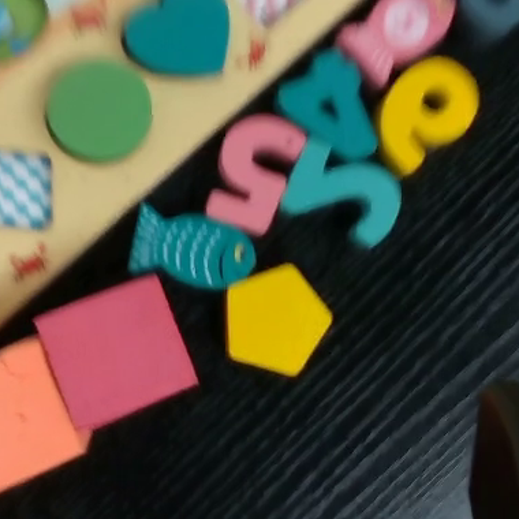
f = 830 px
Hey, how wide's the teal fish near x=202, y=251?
Around 23 millimeters, I'd say.

